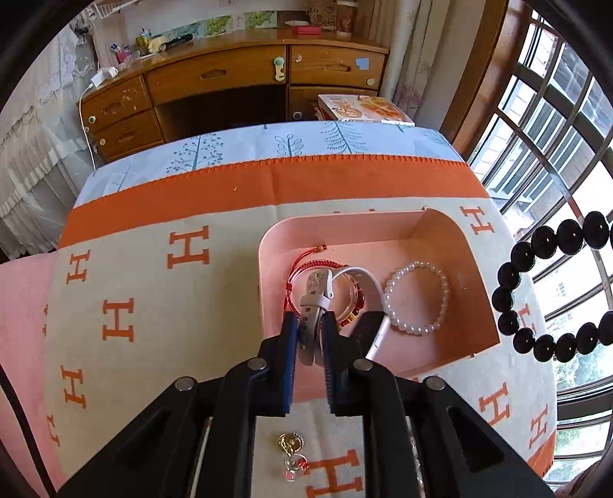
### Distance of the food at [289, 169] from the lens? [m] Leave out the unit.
Not visible

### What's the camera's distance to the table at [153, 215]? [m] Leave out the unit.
0.230

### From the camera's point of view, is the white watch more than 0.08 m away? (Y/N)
Y

